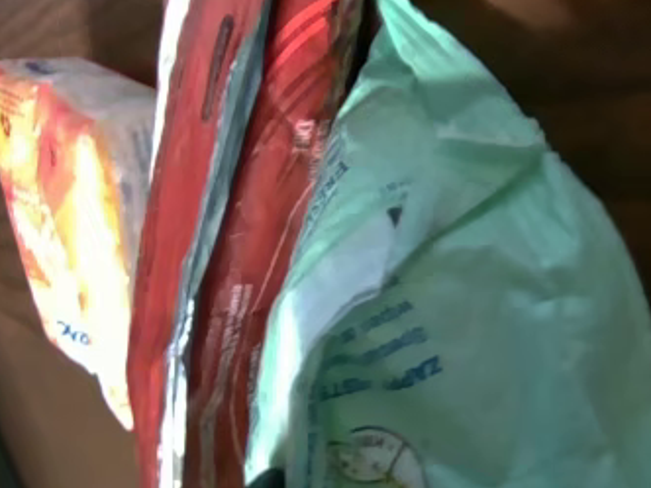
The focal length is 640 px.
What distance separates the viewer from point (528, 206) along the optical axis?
66 mm

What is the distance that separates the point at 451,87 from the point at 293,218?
0.094 feet

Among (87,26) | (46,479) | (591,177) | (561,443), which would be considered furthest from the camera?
(46,479)

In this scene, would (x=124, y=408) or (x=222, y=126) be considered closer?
(x=222, y=126)

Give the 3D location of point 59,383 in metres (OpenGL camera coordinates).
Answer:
(-0.107, -0.058, -0.277)

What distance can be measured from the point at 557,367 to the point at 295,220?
0.043 meters

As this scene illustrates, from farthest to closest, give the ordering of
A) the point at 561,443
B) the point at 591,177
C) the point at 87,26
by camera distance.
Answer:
the point at 87,26, the point at 591,177, the point at 561,443

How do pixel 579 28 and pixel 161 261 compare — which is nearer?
pixel 579 28

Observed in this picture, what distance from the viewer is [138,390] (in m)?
0.111

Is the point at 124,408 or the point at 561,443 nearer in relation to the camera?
the point at 561,443

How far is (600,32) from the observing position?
0.248ft

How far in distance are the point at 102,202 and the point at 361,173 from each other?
6.9 centimetres

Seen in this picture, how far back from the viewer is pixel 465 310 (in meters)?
0.064

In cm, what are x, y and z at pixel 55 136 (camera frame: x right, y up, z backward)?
(-4.9, 2.0, -12.9)

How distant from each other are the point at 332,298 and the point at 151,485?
0.064m

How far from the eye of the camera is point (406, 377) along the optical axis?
0.216ft

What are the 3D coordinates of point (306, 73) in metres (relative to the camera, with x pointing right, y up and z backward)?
(-0.002, 0.023, -0.088)

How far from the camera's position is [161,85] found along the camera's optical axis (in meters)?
0.108

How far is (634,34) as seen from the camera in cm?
7.2

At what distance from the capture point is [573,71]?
0.079 meters

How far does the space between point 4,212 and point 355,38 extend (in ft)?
0.689

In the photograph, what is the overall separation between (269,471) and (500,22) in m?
0.066

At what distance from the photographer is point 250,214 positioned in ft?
0.309
